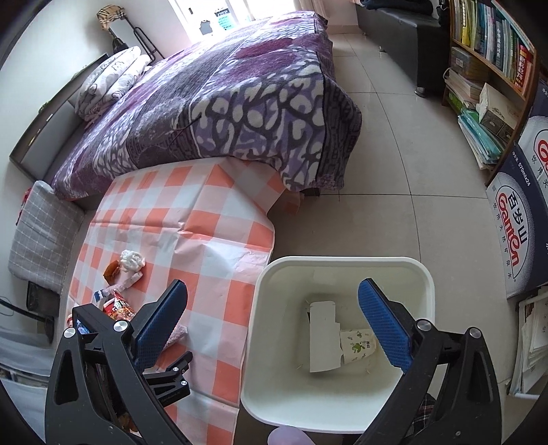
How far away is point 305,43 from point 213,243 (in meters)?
0.563

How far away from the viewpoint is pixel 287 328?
13.73 inches

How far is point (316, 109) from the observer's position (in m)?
0.338

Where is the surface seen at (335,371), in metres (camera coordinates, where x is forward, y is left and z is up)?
(0.345, -0.126, -0.306)

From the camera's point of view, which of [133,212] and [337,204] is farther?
[337,204]

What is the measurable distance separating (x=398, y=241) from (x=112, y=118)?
1.328 m

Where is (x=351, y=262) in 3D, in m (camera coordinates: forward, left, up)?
(0.239, -0.093, -0.047)

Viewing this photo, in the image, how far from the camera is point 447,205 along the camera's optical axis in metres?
0.466

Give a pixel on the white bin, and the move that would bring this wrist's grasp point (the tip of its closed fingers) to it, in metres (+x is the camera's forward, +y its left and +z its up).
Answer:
(343, 270), offset (0.123, -0.086, -0.023)

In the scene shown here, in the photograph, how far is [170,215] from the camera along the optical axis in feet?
1.161

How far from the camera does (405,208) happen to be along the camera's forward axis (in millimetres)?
509

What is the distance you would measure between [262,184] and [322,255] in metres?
0.233

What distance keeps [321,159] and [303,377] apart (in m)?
0.442

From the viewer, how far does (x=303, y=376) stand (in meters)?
0.345

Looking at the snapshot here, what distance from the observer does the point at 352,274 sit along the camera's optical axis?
9.91 inches

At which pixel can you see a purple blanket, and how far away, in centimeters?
[219, 99], 36.1 centimeters

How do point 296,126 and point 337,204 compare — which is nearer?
point 296,126

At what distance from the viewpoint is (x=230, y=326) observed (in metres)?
0.239

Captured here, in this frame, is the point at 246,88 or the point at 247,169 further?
the point at 247,169
